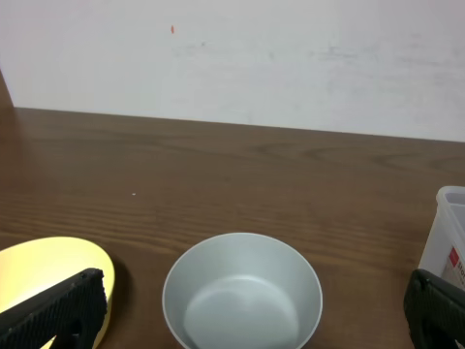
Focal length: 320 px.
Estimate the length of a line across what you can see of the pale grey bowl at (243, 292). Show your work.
Actual size ~ 12.1 cm
Edges: (163, 290), (321, 290)
Apparent size = 321 - 163 = 158 px
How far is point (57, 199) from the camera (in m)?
0.40
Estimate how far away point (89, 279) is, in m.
0.09
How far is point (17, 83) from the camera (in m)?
0.62
